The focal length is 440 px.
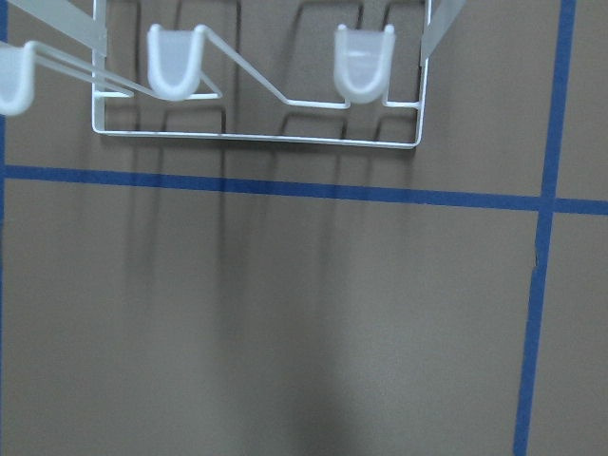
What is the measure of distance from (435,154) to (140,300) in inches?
9.45

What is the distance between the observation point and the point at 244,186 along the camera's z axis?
31.7 cm

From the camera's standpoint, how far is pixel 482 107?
11.82 inches

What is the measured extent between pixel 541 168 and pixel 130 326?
1.037 ft

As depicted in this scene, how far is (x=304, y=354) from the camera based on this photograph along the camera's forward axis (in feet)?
1.058

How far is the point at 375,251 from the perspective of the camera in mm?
313

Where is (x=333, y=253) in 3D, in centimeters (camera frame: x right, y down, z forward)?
(2.1, 1.9, 31.6)

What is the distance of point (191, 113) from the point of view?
0.315 metres

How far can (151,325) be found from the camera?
330 millimetres

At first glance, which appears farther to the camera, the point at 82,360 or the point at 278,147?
the point at 82,360

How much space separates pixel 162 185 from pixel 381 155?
15.9cm

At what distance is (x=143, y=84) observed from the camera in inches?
12.42

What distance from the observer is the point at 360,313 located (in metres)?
0.317

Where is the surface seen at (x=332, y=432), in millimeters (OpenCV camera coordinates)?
(21, 153, 325)

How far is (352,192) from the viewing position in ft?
1.021

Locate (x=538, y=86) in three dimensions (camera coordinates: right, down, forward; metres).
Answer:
(0.158, -0.095, 0.297)

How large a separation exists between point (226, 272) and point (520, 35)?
0.855 ft

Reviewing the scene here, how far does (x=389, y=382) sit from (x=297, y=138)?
187 mm

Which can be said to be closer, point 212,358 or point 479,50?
point 479,50

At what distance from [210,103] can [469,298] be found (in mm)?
231
